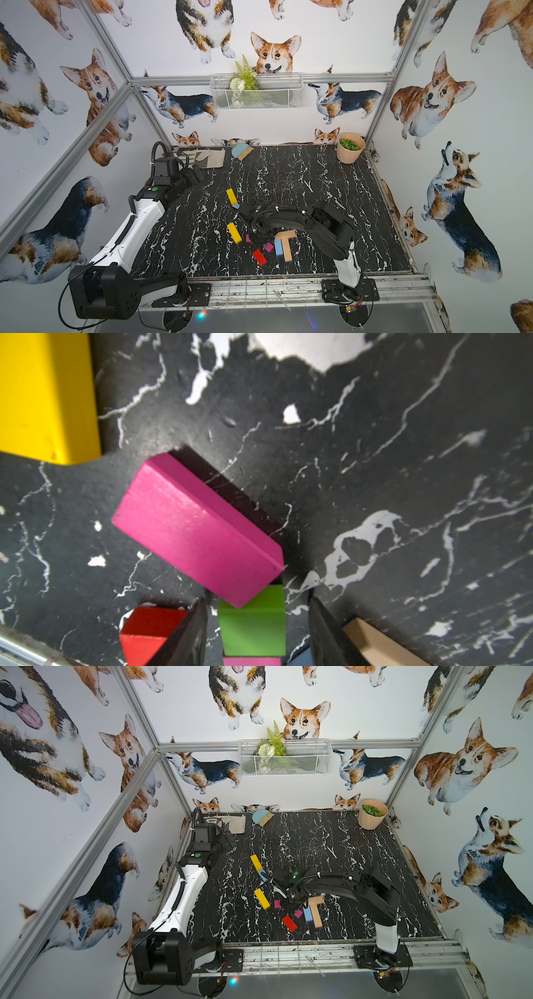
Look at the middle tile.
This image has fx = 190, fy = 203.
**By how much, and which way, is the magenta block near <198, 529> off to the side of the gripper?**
left 0.9 inches

